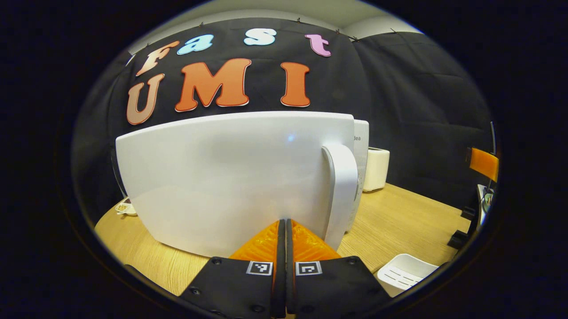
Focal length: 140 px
Question: the depth at the spot at pixel (298, 65) (millimeters)?
Answer: 620

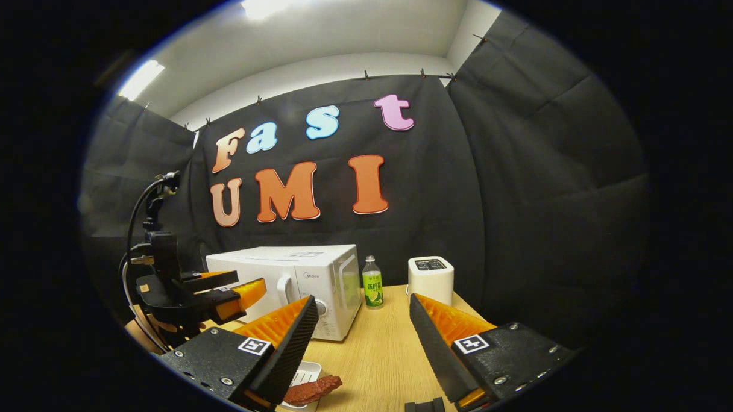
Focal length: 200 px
Question: the depth at the wooden table seen at (378, 351) (millimeters)?
Answer: 310

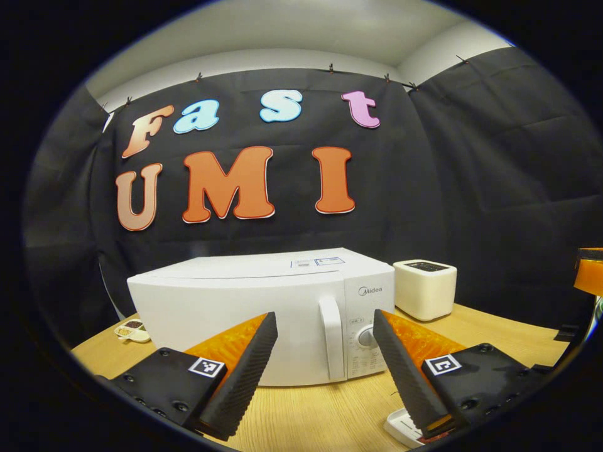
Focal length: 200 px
Question: the depth at the white microwave seen at (245, 313) (millimeters)?
Answer: 225

